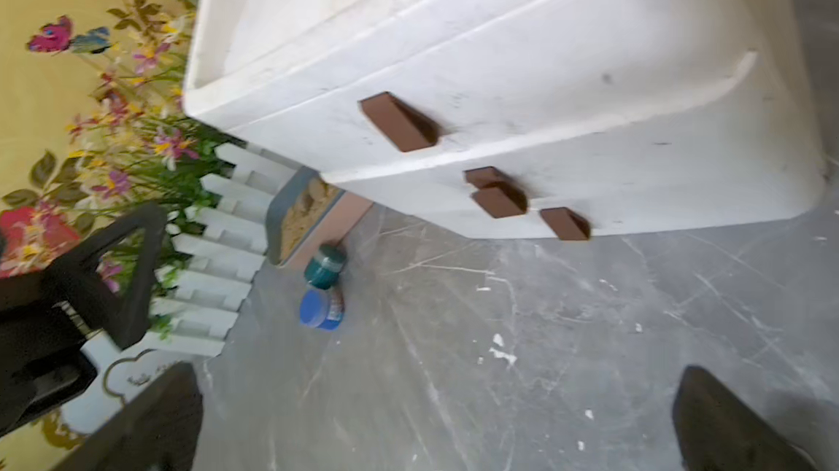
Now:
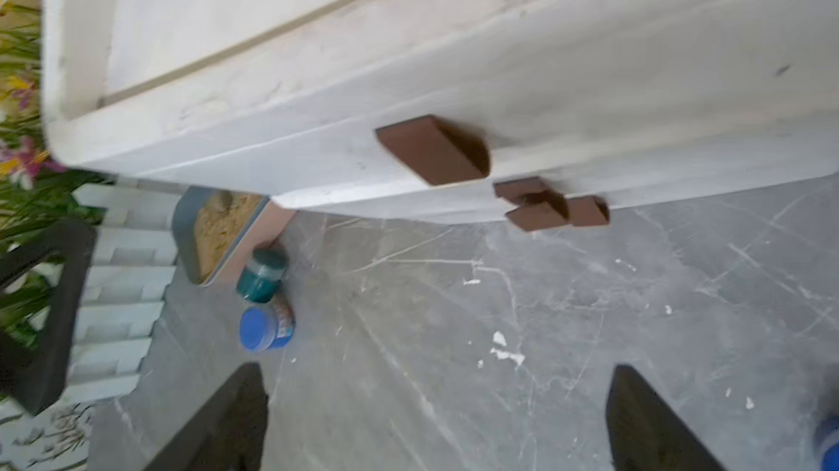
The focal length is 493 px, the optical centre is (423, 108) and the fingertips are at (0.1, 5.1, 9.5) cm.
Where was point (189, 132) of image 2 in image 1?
[253, 91]
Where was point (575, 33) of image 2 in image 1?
[432, 29]
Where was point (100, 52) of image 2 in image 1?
[222, 53]
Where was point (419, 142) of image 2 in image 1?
[385, 113]
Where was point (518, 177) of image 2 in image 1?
[477, 165]
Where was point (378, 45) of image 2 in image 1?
[340, 36]
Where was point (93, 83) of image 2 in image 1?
[215, 71]
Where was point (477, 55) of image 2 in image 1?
[389, 44]
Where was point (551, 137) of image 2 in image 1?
[482, 125]
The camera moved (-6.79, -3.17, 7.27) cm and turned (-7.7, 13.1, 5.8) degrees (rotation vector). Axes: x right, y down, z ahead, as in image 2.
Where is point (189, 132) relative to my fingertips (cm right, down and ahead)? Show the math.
Same point in image 1: (253, 91)
Lens distortion: small
Corrected for the turn = (253, 91) rotated by (7.7, -13.1, -5.8) degrees = (106, 44)
Disparity in y = 44 - 132 = -88 px
Pixels from centre = 44 - 108 = -64 px
Depth = (focal length * move down - pixels from centre * move ahead) / disparity = (493 * (-3.17) - (-64) * 7.27) / (-88) = (-1562.81 - (-465.28)) / (-88) = -1097.53 / (-88) = 12.5 cm
Right of the camera = (x - centre x) * depth / focal length = (189 - 423) * 12.5 / 493 = -5.9 cm
Down from the camera = (y - centre y) * depth / focal length = (132 - 108) * 12.5 / 493 = 0.6 cm
Offset = (right, down, depth) - fingertips = (-5.9, 0.6, 12.5) - (0.1, 5.1, 9.5) = (-6.0, -4.5, 3.0) cm
Between the fingers? no
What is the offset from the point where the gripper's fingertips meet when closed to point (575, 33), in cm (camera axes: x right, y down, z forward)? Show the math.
Same point in image 1: (432, 29)
Lens distortion: small
Corrected for the turn = (432, 29) rotated by (7.7, -13.1, -5.8) degrees = (304, -39)
Disparity in x = 304 - 575 = -271 px
Pixels from centre = 304 - 423 = -119 px
Depth = (focal length * move right - pixels from centre * move ahead) / disparity = (493 * (-6.79) - (-119) * 7.27) / (-271) = (-3347.47 - (-865.13)) / (-271) = -2482.34 / (-271) = 9.2 cm
Right of the camera = (x - centre x) * depth / focal length = (575 - 423) * 9.2 / 493 = 2.8 cm
Down from the camera = (y - centre y) * depth / focal length = (33 - 108) * 9.2 / 493 = -1.4 cm
Offset = (right, down, depth) - fingertips = (2.8, -1.4, 9.2) - (0.1, 5.1, 9.5) = (2.7, -6.5, -0.3) cm
Between the fingers? no
